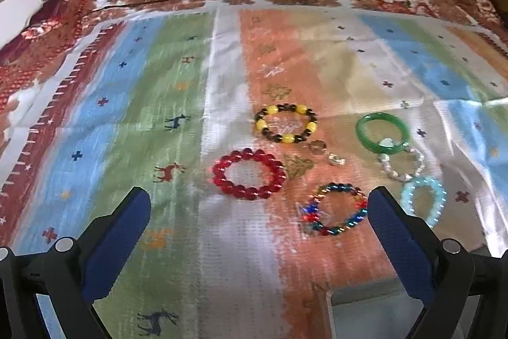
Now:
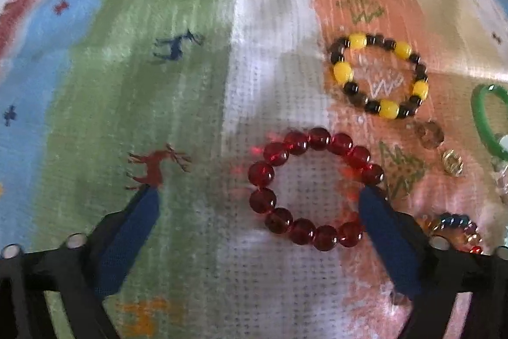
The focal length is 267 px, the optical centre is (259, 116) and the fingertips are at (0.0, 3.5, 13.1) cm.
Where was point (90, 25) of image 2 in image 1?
[125, 112]
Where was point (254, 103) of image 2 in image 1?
[215, 143]
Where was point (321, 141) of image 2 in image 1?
[249, 154]
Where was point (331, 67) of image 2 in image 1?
[255, 124]
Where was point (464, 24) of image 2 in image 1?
[355, 83]
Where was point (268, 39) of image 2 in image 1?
[222, 115]
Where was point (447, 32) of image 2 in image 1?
[338, 92]
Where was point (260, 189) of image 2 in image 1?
[218, 175]
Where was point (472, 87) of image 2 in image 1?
[356, 118]
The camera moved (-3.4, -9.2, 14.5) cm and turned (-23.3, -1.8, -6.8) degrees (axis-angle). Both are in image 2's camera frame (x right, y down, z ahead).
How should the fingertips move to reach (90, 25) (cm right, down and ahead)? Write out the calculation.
Match in image 1: (125, 112)
Lens distortion: too large to triangulate
Depth ≈ 17.4 cm
Right of the camera ≈ -13.5 cm
Down from the camera ≈ -7.2 cm
Offset = (right, down, depth) - fingertips = (-13.5, -7.2, 17.4) - (0.0, 3.5, 13.1) = (-13.5, -10.7, 4.3) cm
If I closed now, would that point be between the fingertips? no
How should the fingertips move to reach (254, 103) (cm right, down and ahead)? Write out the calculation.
Match in image 1: (215, 143)
Lens distortion: small
With the camera's turn undone = (215, 143) rotated by (23.3, 1.8, 6.8) degrees = (226, 27)
Parallax in y = 27 - 103 = -76 px
Pixels from centre = 27 - 116 = -89 px
Depth = (focal length * move down - pixels from centre * move ahead) / parallax = (267 * (-9.2) - (-89) * 14.5) / (-76) = (-2456.4 - (-1290.5)) / (-76) = -1165.9 / (-76) = 15.3 cm
Right of the camera = (x - centre x) * depth / focal length = (254 - 259) * 15.3 / 267 = -0.3 cm
Down from the camera = (y - centre y) * depth / focal length = (103 - 116) * 15.3 / 267 = -0.7 cm
Offset = (right, down, depth) - fingertips = (-0.3, -0.7, 15.3) - (0.0, 3.5, 13.1) = (-0.3, -4.2, 2.2) cm
If I closed now, would that point be between the fingertips? no
